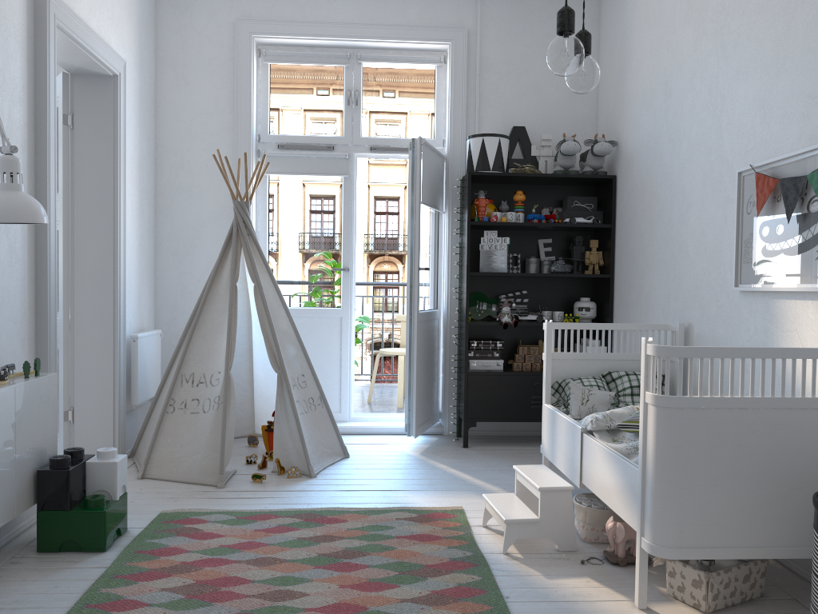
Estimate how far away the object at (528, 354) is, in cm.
456.6
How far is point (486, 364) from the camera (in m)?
4.472
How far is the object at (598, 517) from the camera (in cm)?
282.7
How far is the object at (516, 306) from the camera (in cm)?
458.0
